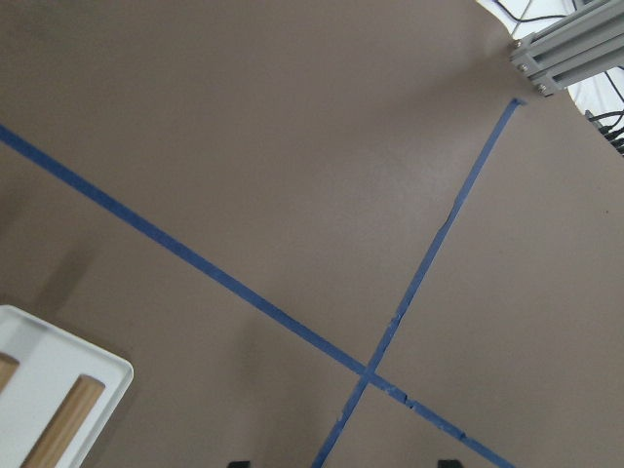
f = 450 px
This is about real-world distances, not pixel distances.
Measure the straight-line distance from pixel (241, 135) to pixel (544, 245).
13.9 in
Depth estimate for pixel (359, 380), please.
16.3 in
closer to camera: pixel (544, 245) or pixel (222, 140)?
Pixel (222, 140)
Q: distance between pixel (359, 380) and pixel (579, 196)?
13.6 in
What's the z-distance of pixel (54, 417) from the camera?
9.4 in
Tell me the distance between the camera and pixel (194, 84).
14.7 in
Estimate the distance from the camera to pixel (241, 135).
15.2 in
